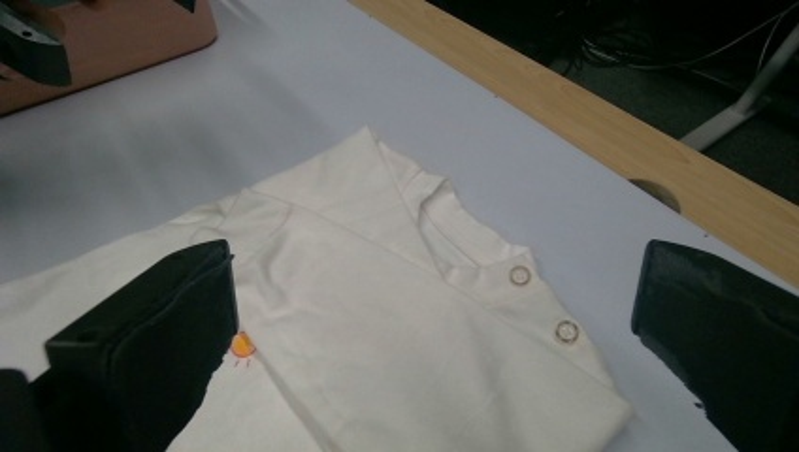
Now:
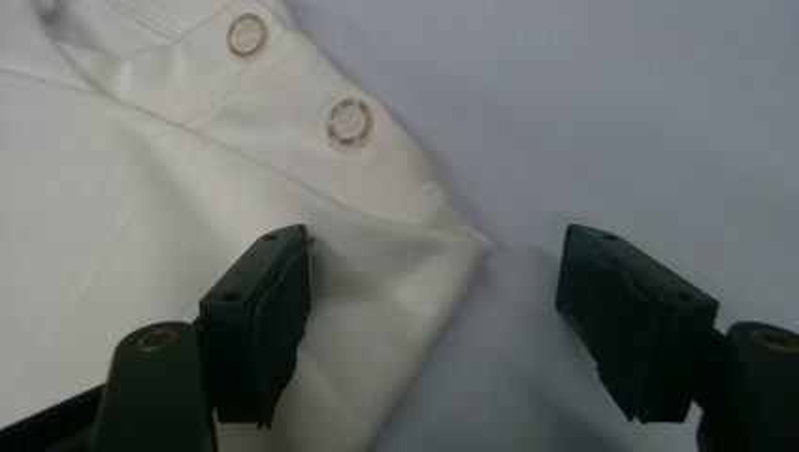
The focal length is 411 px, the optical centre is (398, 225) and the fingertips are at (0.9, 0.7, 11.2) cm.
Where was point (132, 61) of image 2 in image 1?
[459, 269]
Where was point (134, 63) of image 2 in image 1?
[460, 271]
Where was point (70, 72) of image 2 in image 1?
[434, 267]
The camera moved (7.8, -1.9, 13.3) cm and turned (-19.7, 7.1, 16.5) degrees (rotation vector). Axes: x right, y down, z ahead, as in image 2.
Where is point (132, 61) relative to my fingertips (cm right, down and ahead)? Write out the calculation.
Match in image 1: (459, 269)
Lens distortion: small
Without the rotation = (459, 269) rotated by (19.7, -7.1, -16.5) degrees = (398, 115)
Parallax in x = 398 - 132 = 266 px
Pixels from centre = 398 - 398 = 0 px
Depth = (focal length · move right - pixels from centre · move ahead) / parallax = (411 · 7.8 - 0 · 13.3) / 266 = (3205.8 - 0) / 266 = 3205.8 / 266 = 12.1 cm
Right of the camera = (x - centre x) · depth / focal length = (132 - 398) · 12.1 / 411 = -7.8 cm
Down from the camera = (y - centre y) · depth / focal length = (61 - 225) · 12.1 / 411 = -4.8 cm
From the fingertips = (right, down, depth) - fingertips = (-7.8, -4.8, 12.1) - (0.9, 0.7, 11.2) = (-8.7, -5.5, 0.9) cm
Between the fingers? no
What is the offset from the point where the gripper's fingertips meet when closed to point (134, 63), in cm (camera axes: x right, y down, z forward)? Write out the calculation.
Match in image 1: (460, 271)
Lens distortion: small
Without the rotation = (460, 271) rotated by (19.7, -7.1, -16.5) degrees = (400, 117)
Parallax in x = 400 - 134 = 266 px
Pixels from centre = 400 - 398 = 2 px
Depth = (focal length · move right - pixels from centre · move ahead) / parallax = (411 · 7.8 - 2 · 13.3) / 266 = (3205.8 - 26.6) / 266 = 3179.2 / 266 = 12.0 cm
Right of the camera = (x - centre x) · depth / focal length = (134 - 398) · 12.0 / 411 = -7.7 cm
Down from the camera = (y - centre y) · depth / focal length = (63 - 225) · 12.0 / 411 = -4.7 cm
From the fingertips = (right, down, depth) - fingertips = (-7.7, -4.7, 12.0) - (0.9, 0.7, 11.2) = (-8.6, -5.4, 0.8) cm
Between the fingers? no
